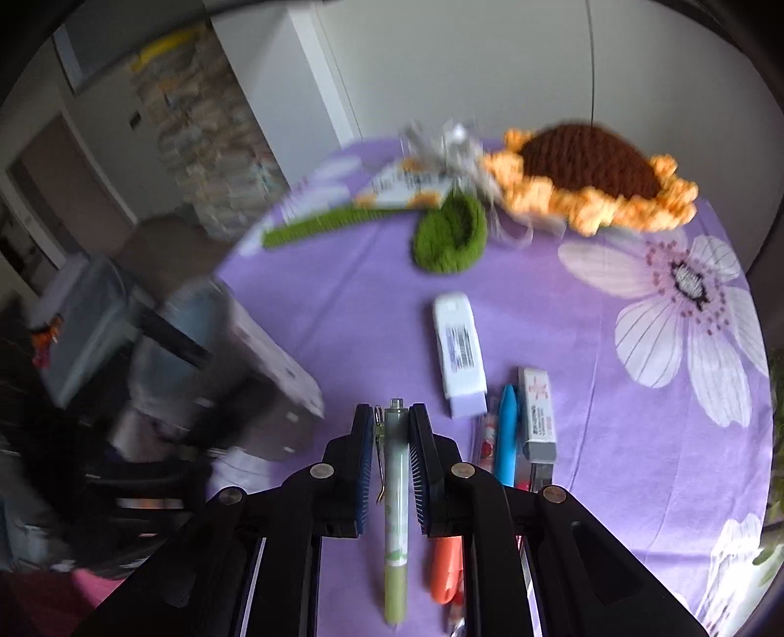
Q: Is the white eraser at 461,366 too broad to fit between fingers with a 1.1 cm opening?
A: Yes.
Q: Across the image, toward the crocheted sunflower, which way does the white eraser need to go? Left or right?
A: right
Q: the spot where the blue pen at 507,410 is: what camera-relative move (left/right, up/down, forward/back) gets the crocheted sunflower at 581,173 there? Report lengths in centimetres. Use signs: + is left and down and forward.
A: 8.0, 15.7, -2.1
